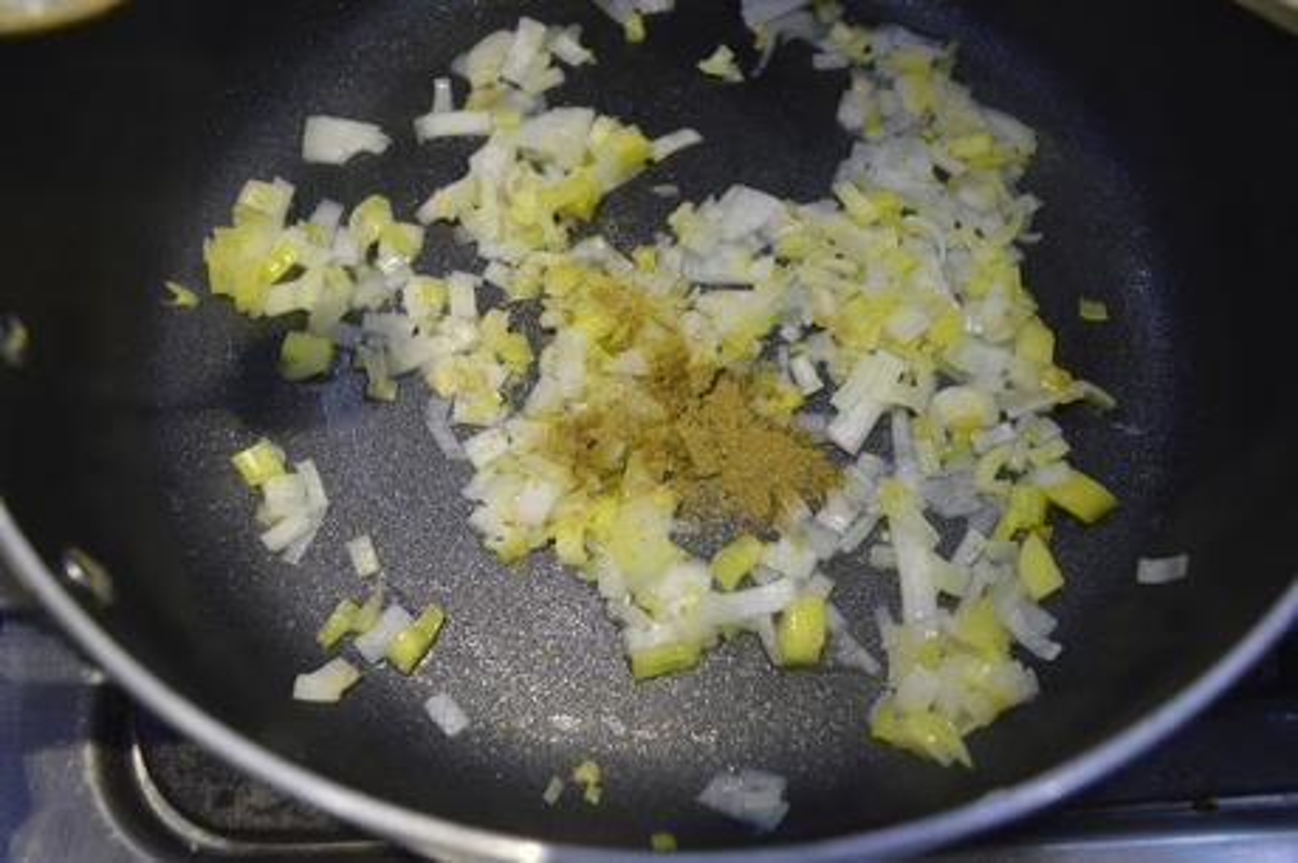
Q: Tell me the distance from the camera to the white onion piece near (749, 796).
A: approx. 0.37 m
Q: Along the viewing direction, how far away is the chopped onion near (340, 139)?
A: approx. 0.43 m
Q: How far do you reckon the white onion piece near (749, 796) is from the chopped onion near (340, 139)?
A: approx. 0.16 m
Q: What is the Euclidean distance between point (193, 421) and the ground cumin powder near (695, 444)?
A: approx. 0.10 m
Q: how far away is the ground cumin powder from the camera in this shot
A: approx. 0.39 m
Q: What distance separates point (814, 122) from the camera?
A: approx. 0.43 m
